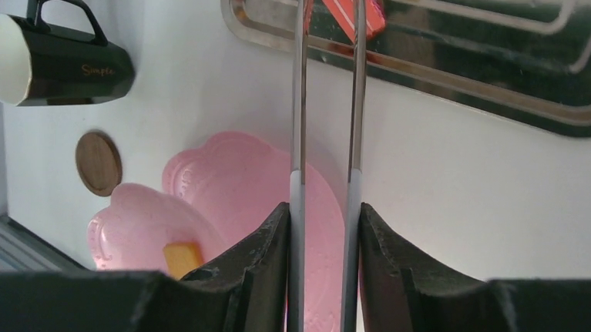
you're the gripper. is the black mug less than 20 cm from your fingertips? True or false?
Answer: False.
